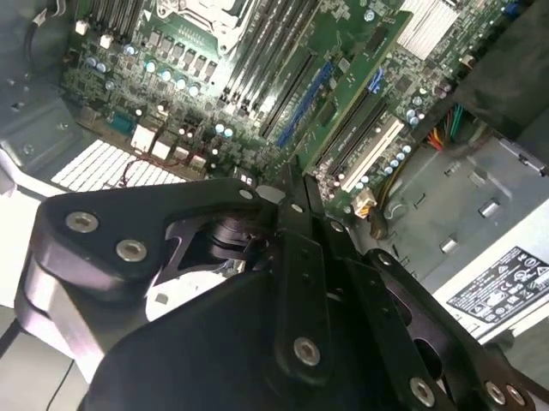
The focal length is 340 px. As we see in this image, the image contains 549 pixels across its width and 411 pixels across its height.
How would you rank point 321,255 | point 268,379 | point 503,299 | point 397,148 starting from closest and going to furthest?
point 268,379
point 321,255
point 503,299
point 397,148

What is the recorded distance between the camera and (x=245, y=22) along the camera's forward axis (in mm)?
280

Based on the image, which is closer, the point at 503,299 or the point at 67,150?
the point at 503,299

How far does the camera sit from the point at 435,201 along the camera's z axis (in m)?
0.287

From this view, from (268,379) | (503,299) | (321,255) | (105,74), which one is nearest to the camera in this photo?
(268,379)

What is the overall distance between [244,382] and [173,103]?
0.989 feet

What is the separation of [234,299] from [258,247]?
3.9 centimetres

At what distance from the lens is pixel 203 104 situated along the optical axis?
0.320 metres

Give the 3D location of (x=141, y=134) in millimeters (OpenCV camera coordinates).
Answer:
(-119, -63, 306)

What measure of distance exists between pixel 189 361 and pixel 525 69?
0.276 metres

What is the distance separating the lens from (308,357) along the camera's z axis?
0.212 feet

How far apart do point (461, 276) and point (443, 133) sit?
12.9cm

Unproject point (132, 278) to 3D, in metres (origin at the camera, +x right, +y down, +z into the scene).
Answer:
(-0.028, 0.015, 0.068)

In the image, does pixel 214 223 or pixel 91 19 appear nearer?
pixel 214 223

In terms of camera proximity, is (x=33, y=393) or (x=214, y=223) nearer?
(x=214, y=223)

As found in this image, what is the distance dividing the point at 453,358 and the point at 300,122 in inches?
10.26

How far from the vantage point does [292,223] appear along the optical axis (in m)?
0.115

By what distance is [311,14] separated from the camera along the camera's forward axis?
27.6cm

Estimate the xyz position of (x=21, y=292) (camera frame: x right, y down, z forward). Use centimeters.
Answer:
(-6.0, 2.1, 8.0)

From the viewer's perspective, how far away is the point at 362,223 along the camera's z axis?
37.0cm

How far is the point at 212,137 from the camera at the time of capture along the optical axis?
0.337 m

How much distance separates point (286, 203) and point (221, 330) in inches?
2.54

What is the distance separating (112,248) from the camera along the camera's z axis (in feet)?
0.235
